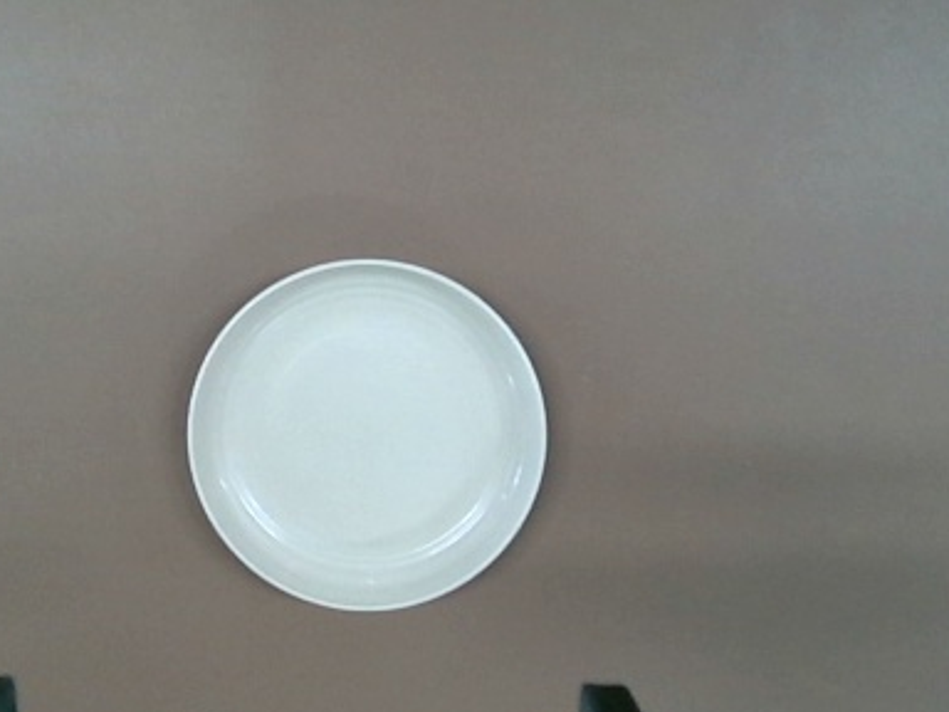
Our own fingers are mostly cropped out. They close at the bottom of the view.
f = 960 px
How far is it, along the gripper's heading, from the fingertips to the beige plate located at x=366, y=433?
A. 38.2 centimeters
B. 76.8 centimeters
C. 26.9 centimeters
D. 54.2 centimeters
A.
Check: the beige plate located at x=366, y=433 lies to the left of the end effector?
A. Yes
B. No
B.
